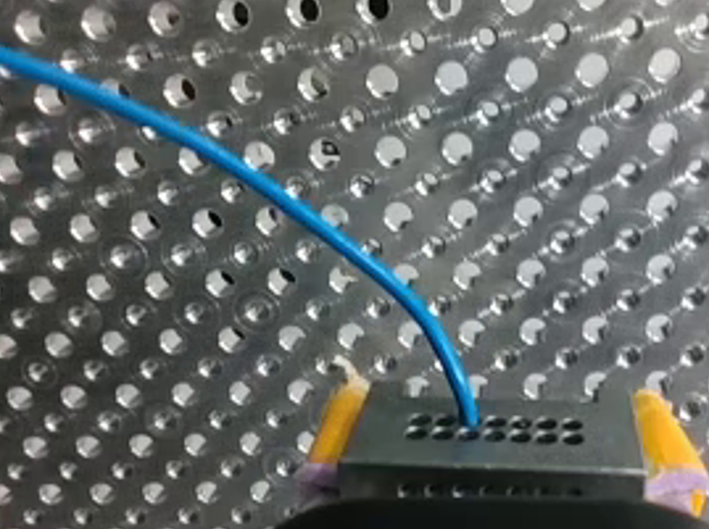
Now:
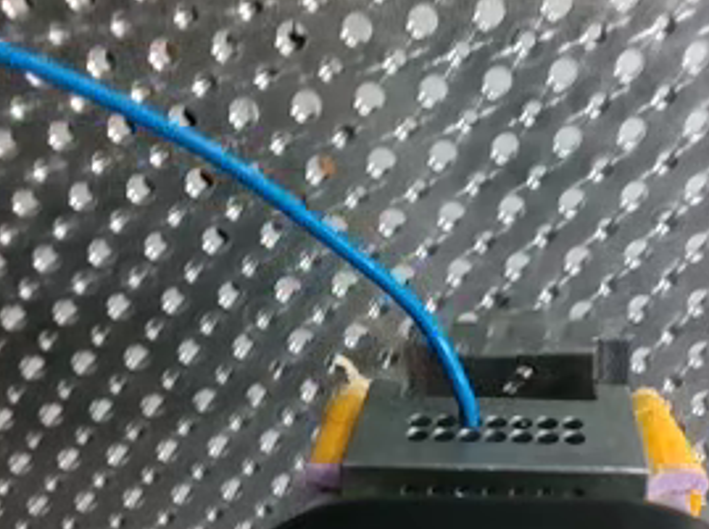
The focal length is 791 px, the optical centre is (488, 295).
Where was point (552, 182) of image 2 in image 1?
[578, 365]
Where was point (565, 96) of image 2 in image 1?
[597, 288]
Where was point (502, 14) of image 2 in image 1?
[541, 211]
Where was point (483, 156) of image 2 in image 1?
[512, 335]
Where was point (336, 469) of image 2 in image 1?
on the gripper
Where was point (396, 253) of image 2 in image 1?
hidden
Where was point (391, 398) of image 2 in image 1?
on the gripper
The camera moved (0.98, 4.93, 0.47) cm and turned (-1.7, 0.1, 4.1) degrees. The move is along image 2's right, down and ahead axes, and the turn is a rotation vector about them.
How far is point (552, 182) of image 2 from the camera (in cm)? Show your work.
Same point in image 1: (578, 365)
Lens distortion: small
With the camera's turn undone = (578, 365) rotated by (1.7, -0.1, -4.1) degrees = (580, 335)
Disparity in y = 335 − 182 = 153 px
Pixels from centre = 335 − 295 = 40 px
Depth = (focal length × move down − pixels from centre × move ahead) ÷ disparity = (791 × 4.93 − 40 × 0.47) ÷ 153 = (3899.63 − 18.8) ÷ 153 = 3880.83 ÷ 153 = 25.4 cm
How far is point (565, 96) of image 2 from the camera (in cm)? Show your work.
Same point in image 1: (597, 288)
Lens distortion: small
With the camera's turn undone = (597, 288) rotated by (1.7, -0.1, -4.1) degrees = (594, 257)
Disparity in y = 257 − 96 = 161 px
Pixels from centre = 257 − 295 = -38 px
Depth = (focal length × move down − pixels from centre × move ahead) ÷ disparity = (791 × 4.93 − (-38) × 0.47) ÷ 161 = (3899.63 − (-17.86)) ÷ 161 = 3917.49 ÷ 161 = 24.3 cm
